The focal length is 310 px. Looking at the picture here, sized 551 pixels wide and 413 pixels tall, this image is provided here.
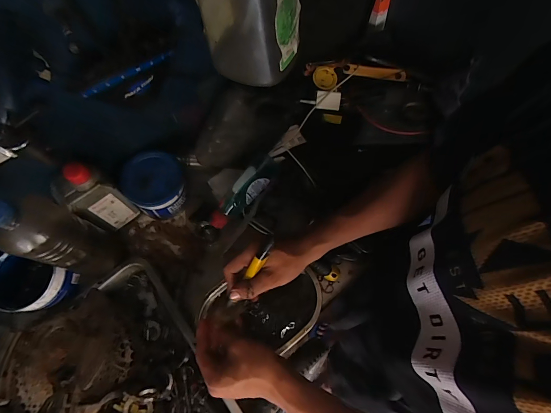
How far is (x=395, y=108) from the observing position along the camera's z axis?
0.610 m

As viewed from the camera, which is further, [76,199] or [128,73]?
[76,199]

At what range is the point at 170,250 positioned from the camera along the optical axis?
1.995 feet

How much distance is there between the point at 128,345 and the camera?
1.715ft

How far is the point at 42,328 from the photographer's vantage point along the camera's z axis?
1.690ft

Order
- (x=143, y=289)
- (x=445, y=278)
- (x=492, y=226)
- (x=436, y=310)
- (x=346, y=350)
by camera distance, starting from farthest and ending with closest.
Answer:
(x=346, y=350) > (x=143, y=289) > (x=436, y=310) > (x=445, y=278) > (x=492, y=226)

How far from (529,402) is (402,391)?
0.272m

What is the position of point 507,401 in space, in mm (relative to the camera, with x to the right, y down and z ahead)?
(163, 136, 213)

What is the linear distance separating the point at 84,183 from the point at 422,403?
566 mm

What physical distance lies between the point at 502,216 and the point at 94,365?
1.791ft

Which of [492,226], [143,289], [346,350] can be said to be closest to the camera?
[492,226]

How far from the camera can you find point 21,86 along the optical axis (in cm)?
34.9

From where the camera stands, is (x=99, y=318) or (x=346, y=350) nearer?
(x=99, y=318)

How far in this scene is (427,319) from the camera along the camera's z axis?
33.8 centimetres

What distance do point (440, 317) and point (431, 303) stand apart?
0.051ft

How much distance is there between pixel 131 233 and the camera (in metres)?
0.621

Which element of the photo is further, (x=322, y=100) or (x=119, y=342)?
(x=322, y=100)

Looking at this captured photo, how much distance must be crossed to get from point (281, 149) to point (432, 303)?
405 millimetres

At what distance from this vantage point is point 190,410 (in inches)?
19.16

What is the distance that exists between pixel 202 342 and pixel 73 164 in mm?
317

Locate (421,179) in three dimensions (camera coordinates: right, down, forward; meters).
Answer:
(0.203, -0.038, 0.417)

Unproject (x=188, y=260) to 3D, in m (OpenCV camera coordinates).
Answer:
(-0.164, 0.103, 0.600)

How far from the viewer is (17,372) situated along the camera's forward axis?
1.651 ft
